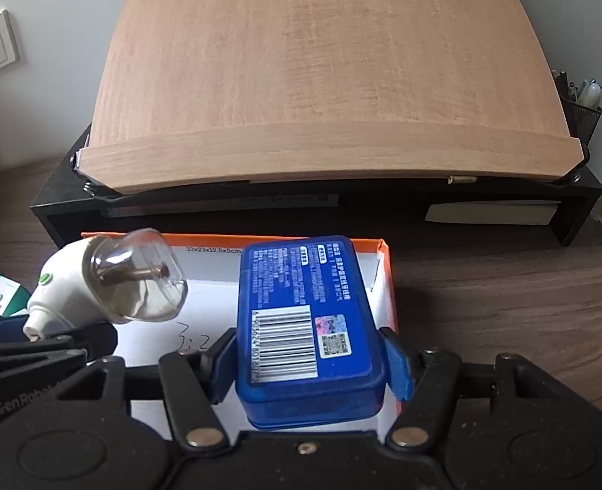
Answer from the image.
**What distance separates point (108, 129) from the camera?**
~22.4 centimetres

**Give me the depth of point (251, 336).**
~12.4 centimetres

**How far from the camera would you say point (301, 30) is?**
~23.0 centimetres

